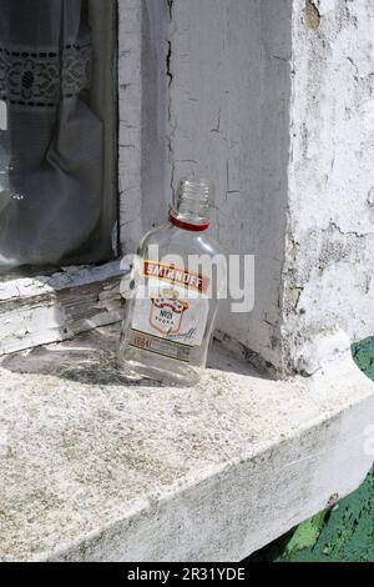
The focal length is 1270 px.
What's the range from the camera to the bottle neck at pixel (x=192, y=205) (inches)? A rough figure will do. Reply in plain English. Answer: That's 38 inches.
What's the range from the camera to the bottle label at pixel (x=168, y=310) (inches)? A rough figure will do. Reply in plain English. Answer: That's 39 inches.
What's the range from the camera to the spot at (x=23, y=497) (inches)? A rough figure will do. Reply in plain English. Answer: That's 34 inches.
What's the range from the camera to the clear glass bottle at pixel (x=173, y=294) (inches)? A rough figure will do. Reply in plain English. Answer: That's 39 inches.
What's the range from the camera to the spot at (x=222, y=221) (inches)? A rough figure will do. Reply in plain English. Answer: That's 41 inches.
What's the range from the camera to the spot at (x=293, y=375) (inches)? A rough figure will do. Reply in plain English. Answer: That's 40 inches.
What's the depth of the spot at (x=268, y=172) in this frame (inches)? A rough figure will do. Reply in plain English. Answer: I'd say 39 inches.
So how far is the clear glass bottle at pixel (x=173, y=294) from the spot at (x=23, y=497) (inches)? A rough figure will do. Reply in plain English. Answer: approx 8 inches
